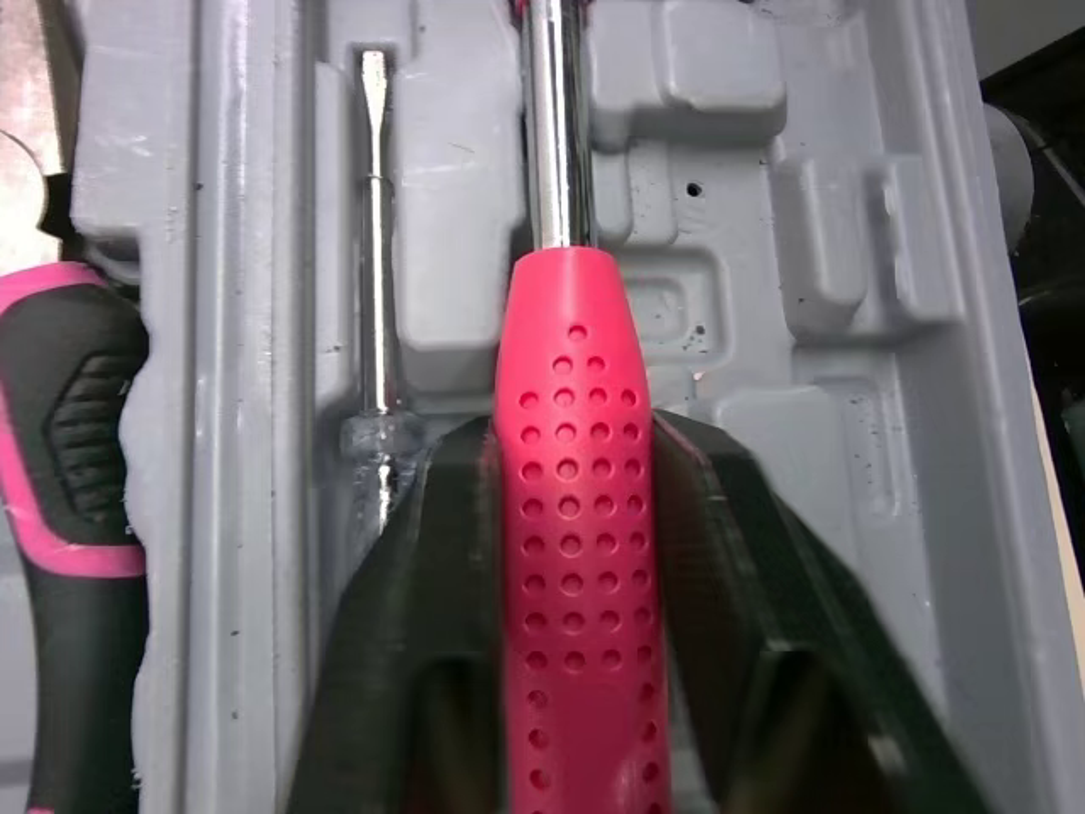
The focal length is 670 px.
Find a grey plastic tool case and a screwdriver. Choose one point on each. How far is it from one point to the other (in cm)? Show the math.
Grey plastic tool case: at (797, 195), depth ~ 10.9 cm
Screwdriver: at (582, 660), depth ~ 8.4 cm
Difference across the image ~ 7.7 cm
Depth difference = 10.9 - 8.4 = 2.5 cm
Distance = sqrt(difference across the image**2 + depth difference**2) = sqrt(7.7**2 + 2.5**2) = 8.1 cm
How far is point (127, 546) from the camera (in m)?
0.09
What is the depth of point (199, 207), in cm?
9.9
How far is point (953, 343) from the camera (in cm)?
10.7
